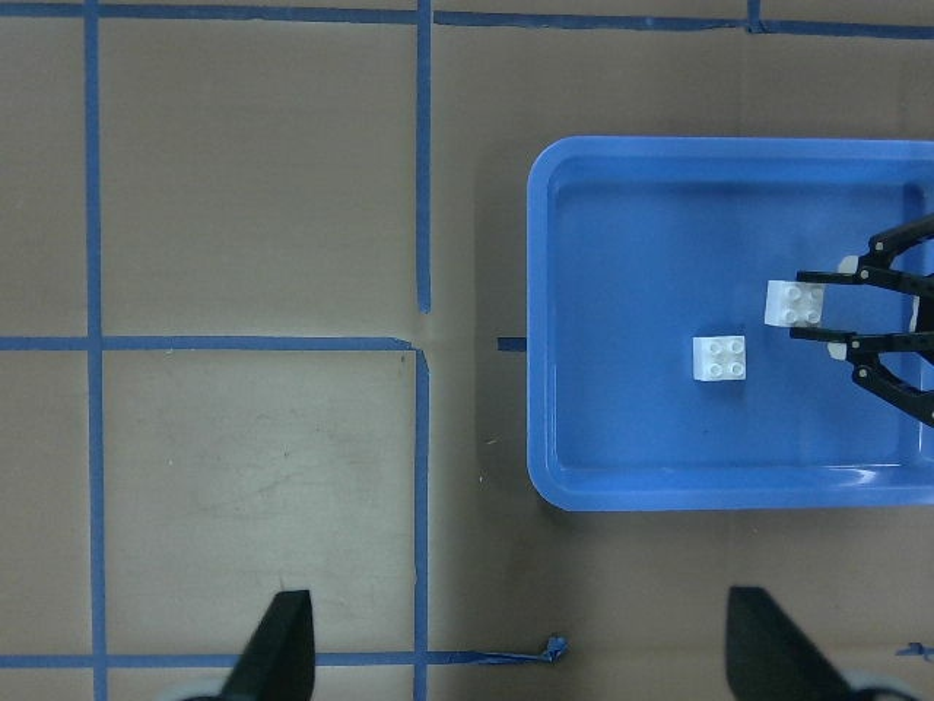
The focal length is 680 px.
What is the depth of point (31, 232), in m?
0.481
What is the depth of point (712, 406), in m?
0.516
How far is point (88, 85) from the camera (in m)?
0.470
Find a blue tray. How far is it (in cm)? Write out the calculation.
Location: (562, 440)
Opposite edges: (730, 139), (730, 508)
Span in the image = 508 - 139 = 369 px
Actual span ≈ 25.8 cm
Depth = focal length · actual span / span in the image = 680 · 25.8 / 369 = 47.5 cm
